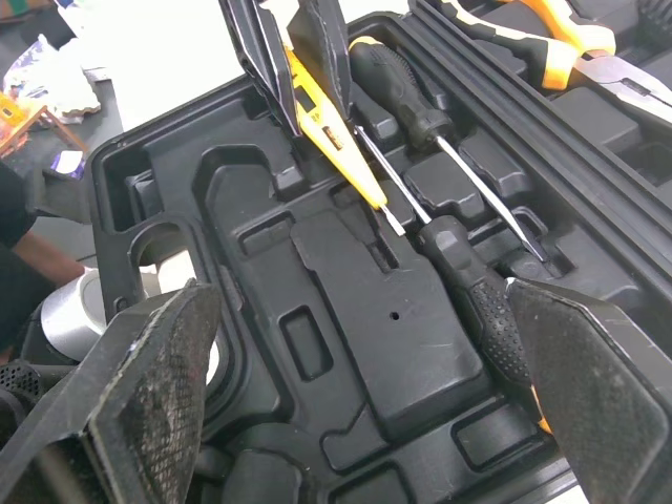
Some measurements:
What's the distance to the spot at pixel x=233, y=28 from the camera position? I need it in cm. ~17.0 centimeters
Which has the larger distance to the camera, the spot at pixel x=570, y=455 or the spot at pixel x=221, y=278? the spot at pixel x=221, y=278
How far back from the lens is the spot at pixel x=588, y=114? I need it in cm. ~17.6 centimeters
